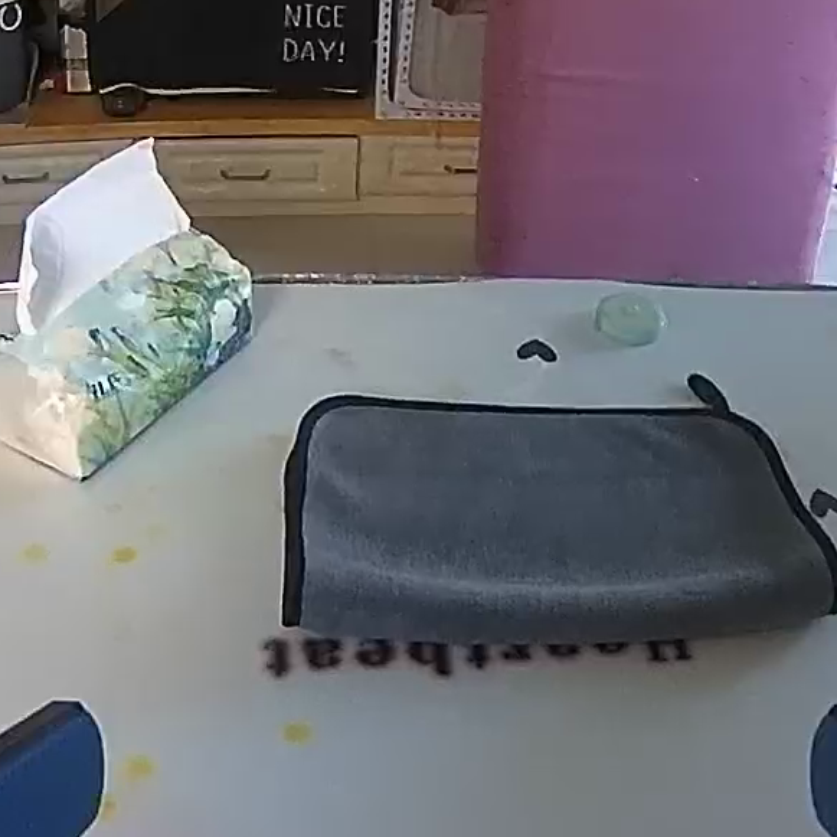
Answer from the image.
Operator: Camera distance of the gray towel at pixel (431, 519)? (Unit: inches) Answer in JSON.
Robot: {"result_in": 22.7}
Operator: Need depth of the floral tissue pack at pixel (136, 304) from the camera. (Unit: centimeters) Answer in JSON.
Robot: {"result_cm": 60.4}
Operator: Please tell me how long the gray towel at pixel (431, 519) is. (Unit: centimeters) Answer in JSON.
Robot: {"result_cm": 29.2}
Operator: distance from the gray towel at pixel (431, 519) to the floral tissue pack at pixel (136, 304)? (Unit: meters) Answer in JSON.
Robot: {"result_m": 0.214}
